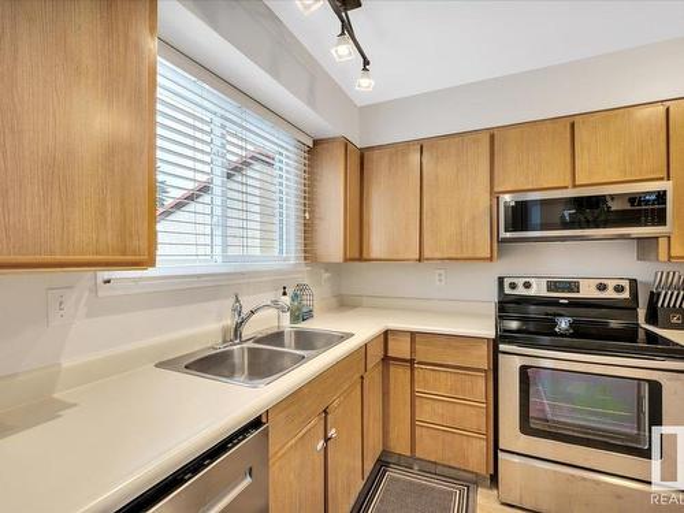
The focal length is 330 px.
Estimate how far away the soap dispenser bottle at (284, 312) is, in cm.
190.7
